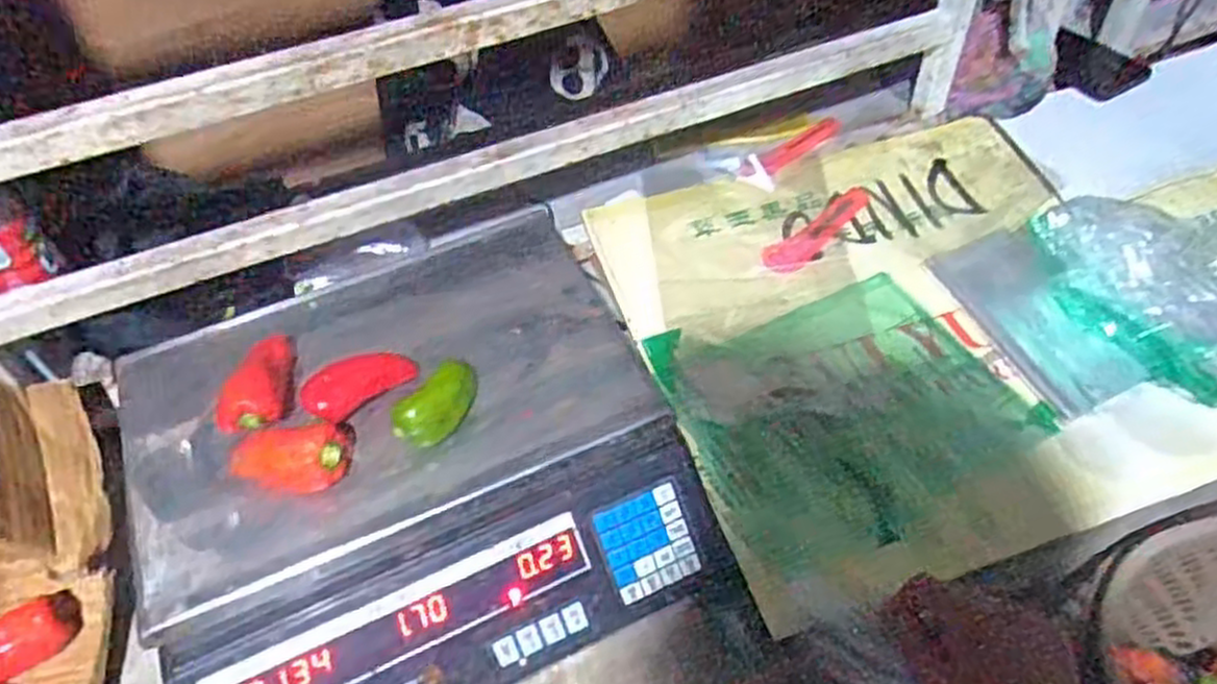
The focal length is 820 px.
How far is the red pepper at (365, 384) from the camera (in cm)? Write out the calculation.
Edges: (305, 411), (401, 354)
True size ≈ 7.5 cm
Size in pixels = √((401 - 305)² + (411 - 354)²) = 112 px
Depth = focal length · true size / size in pixels = 820 · 7.5 / 112 = 54.9 cm
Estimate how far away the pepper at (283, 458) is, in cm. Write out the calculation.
Edges: (228, 467), (352, 453)
True size ≈ 7.8 cm
Size in pixels = √((352 - 228)² + (467 - 453)²) = 125 px
Depth = focal length · true size / size in pixels = 820 · 7.8 / 125 = 51.2 cm
